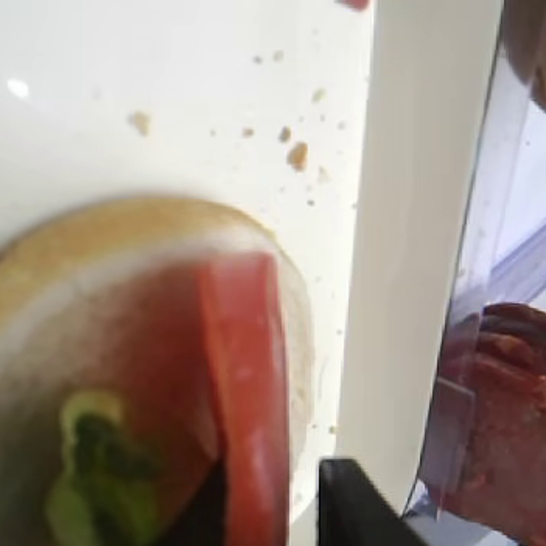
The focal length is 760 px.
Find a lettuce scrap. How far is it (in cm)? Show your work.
Pixel: (103, 498)
Edges: (46, 502), (156, 493)
Size in pixels = sqrt((156 - 46)^2 + (502 - 493)^2) = 110 px
Real size: about 1.6 cm
Depth = focal length * real size / size in pixels = 760 * 1.6 / 110 = 11.1 cm
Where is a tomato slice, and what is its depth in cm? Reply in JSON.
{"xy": [246, 422], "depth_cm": 9.7}
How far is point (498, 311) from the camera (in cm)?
23.6
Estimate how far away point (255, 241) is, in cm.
13.2
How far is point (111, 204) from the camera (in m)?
0.12
